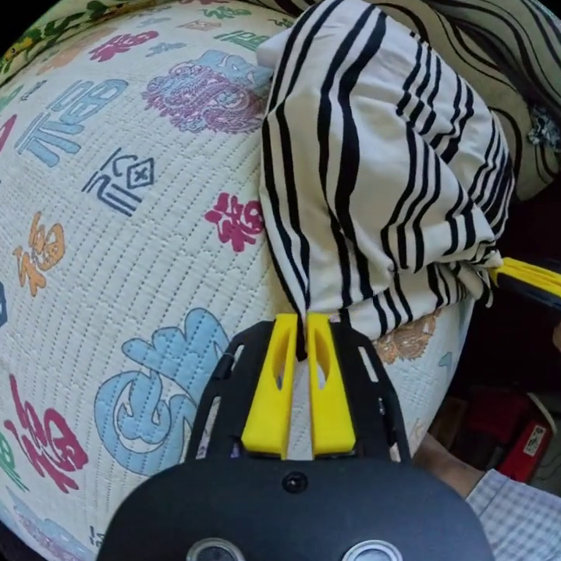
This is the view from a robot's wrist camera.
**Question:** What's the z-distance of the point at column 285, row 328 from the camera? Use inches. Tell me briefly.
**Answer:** Approximately 4.2 inches.

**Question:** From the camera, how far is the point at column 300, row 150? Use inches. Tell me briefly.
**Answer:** The point at column 300, row 150 sits about 6.0 inches away.

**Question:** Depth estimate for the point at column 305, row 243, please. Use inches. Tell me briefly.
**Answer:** About 6.8 inches from the camera.

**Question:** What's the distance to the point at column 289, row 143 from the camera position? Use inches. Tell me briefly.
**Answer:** Looks like 6.2 inches.

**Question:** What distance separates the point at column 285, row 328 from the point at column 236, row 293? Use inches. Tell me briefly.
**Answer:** It's about 2.6 inches.

